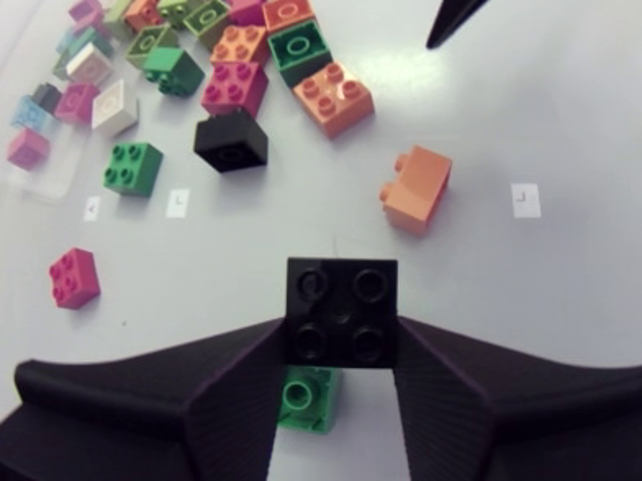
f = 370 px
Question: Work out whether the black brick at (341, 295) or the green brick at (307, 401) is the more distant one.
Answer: the green brick

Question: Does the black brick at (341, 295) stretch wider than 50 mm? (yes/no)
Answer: no

